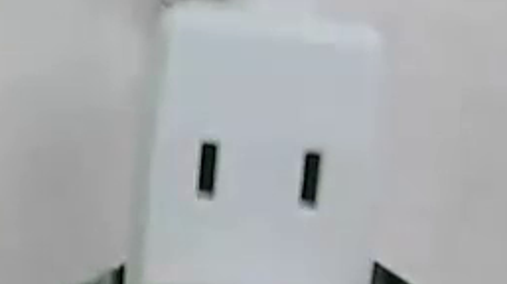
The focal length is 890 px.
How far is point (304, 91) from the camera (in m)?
0.104
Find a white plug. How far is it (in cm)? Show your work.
Position in the image: (251, 257)
Opposite edges: (134, 229), (371, 255)
Apparent size = √((371 - 134)² + (255 - 229)²) = 238 px
True size ≈ 2.8 cm
Distance = focal length × true size / apparent size = 890 × 2.8 / 238 = 10.5 cm
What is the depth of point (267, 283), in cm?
10.5
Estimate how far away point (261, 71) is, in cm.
10.4
